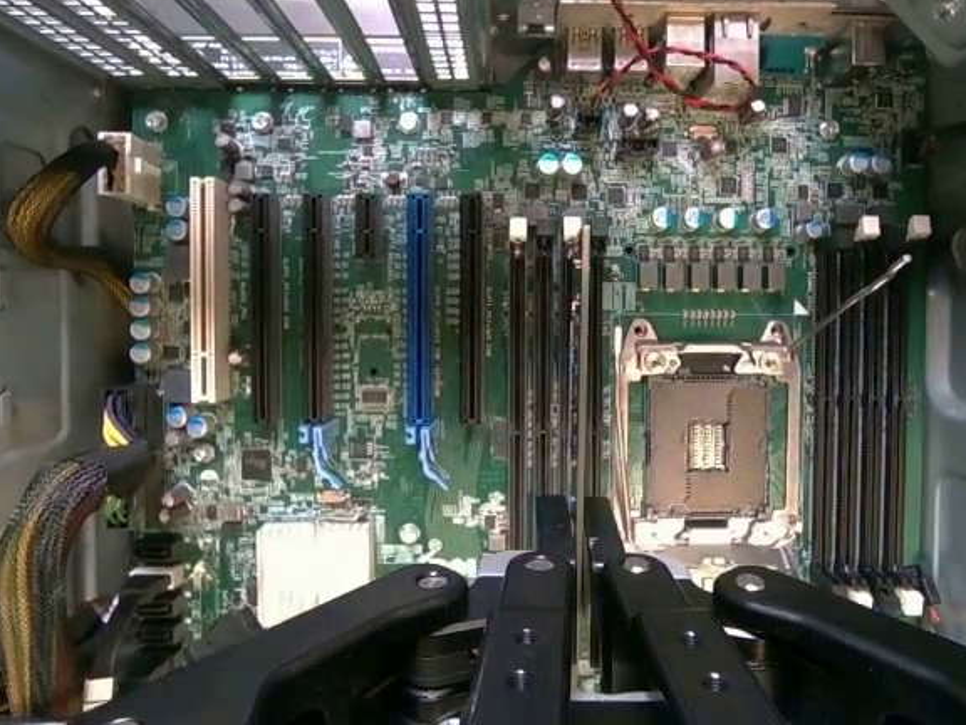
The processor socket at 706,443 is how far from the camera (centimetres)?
about 27.0 centimetres
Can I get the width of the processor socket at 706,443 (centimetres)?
about 7.8 centimetres
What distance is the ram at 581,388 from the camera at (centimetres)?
about 25.6 centimetres
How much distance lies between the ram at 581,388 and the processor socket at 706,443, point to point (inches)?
about 2.3 inches
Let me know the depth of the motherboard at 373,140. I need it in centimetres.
about 26.5 centimetres
